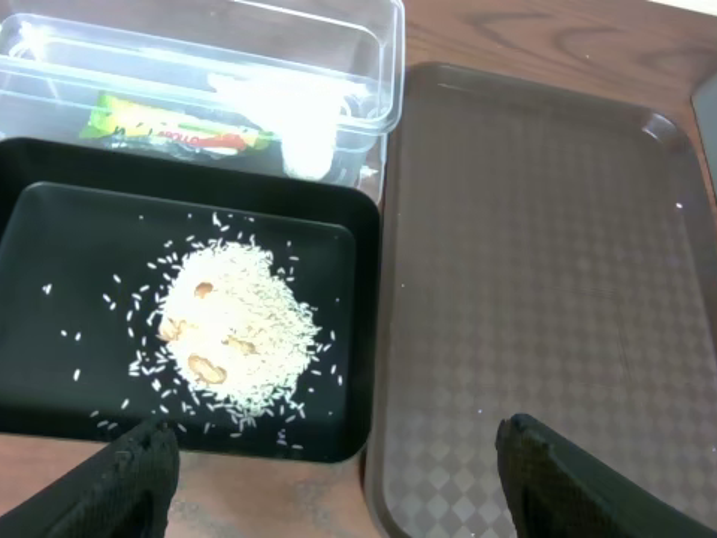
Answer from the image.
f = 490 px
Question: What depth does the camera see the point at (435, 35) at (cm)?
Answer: about 48.7 cm

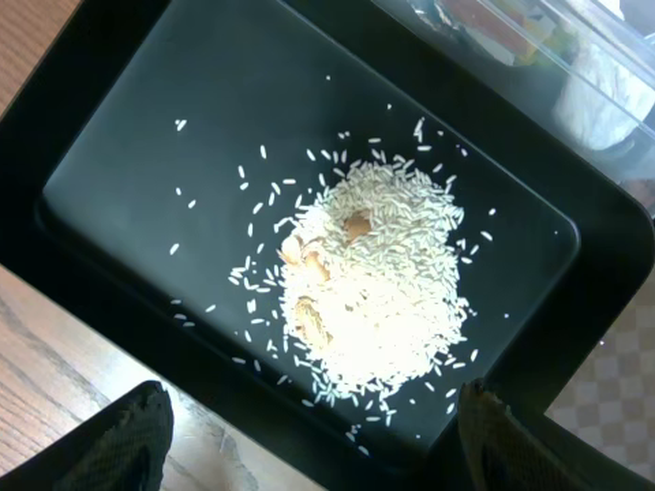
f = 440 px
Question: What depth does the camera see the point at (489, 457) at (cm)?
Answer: about 8.2 cm

